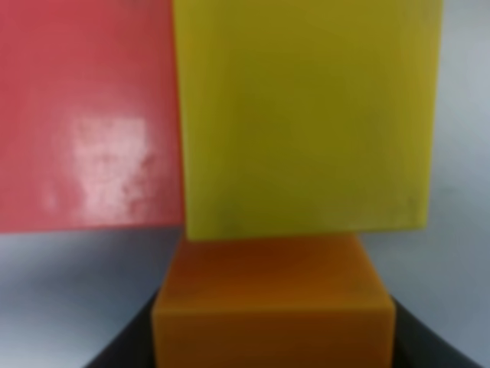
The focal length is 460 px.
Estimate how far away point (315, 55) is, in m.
0.075
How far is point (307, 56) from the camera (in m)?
0.075
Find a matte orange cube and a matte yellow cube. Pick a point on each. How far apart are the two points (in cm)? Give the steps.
Matte orange cube: at (292, 302), depth ≈ 8.5 cm
Matte yellow cube: at (308, 95), depth ≈ 7.6 cm
Difference across the image ≈ 3.6 cm
Depth difference = 8.5 - 7.6 = 0.9 cm
Total distance = √(difference across the image² + depth difference²) = √(3.6² + 0.9²) = 3.7 cm
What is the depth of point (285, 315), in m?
0.085
